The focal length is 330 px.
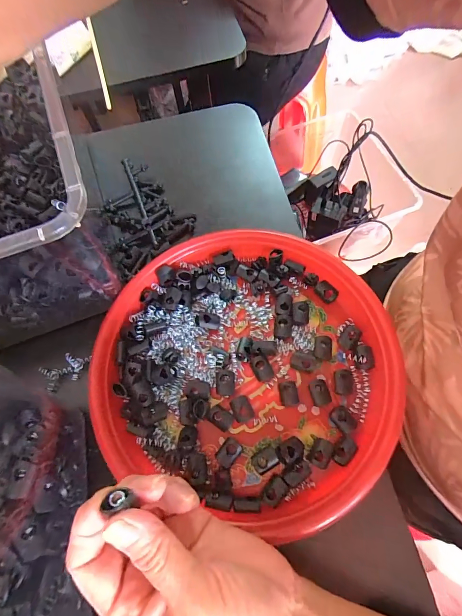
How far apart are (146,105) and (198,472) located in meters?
0.492

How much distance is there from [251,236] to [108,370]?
170 mm

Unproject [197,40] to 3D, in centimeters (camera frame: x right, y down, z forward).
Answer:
(-4.1, -32.3, 39.6)

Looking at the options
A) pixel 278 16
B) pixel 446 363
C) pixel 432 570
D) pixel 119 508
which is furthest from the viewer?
pixel 432 570

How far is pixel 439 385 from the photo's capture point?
0.271 metres

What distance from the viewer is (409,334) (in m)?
0.306

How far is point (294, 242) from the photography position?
0.978 ft

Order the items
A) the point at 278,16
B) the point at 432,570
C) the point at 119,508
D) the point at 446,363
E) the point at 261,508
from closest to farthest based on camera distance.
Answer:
the point at 119,508
the point at 261,508
the point at 446,363
the point at 278,16
the point at 432,570

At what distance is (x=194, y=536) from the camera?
19.9cm

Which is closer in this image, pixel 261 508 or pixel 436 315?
pixel 261 508

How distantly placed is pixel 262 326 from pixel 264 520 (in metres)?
0.144

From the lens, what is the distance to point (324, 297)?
0.297 meters

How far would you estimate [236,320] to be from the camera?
0.296m

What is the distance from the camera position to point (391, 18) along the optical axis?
0.181m

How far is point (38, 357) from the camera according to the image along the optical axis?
308 mm

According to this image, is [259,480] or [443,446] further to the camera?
[443,446]

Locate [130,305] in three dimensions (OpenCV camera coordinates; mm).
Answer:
(-89, -2, 295)

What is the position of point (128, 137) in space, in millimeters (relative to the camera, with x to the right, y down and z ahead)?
(-130, -216, 418)

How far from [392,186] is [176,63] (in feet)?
2.342

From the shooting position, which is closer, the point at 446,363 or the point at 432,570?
the point at 446,363

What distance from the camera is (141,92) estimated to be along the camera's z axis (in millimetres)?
459

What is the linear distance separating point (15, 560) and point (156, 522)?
0.091 meters
